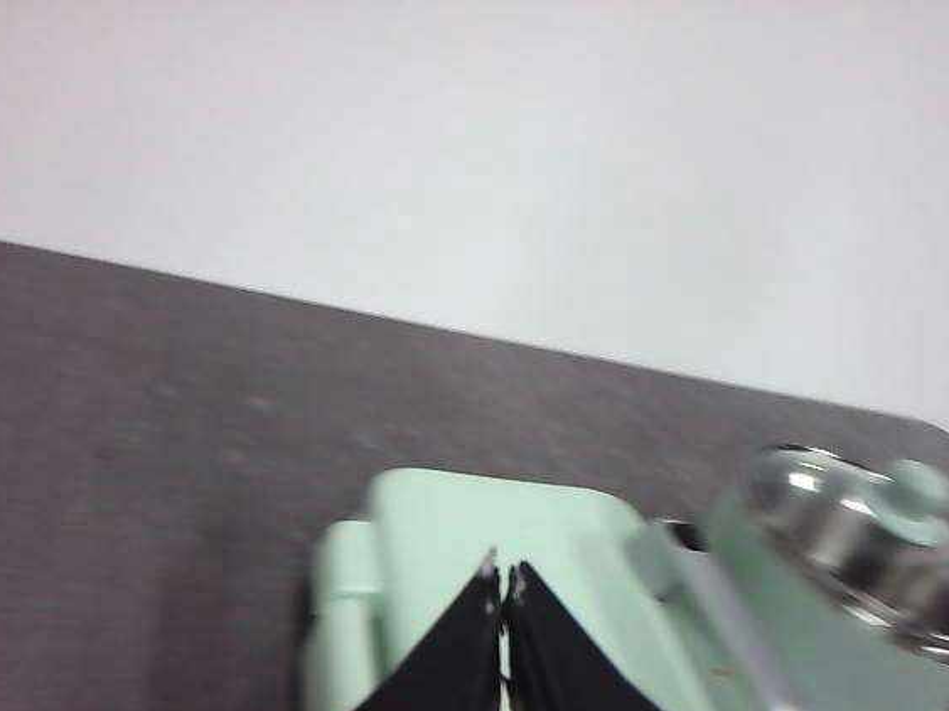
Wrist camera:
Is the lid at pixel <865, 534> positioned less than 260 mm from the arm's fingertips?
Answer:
Nope.
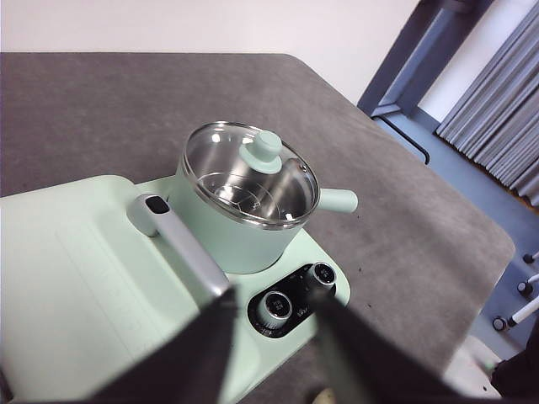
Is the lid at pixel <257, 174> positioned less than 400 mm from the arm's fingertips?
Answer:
Yep.
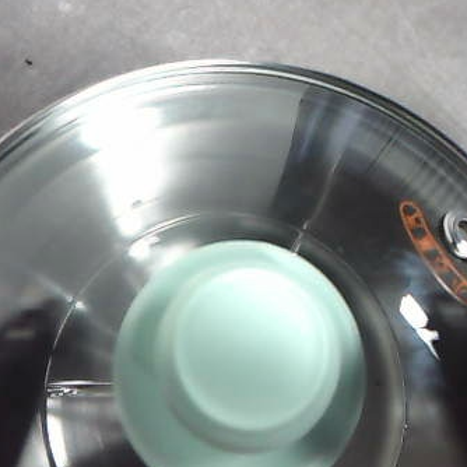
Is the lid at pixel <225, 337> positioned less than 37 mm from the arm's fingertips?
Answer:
Yep.
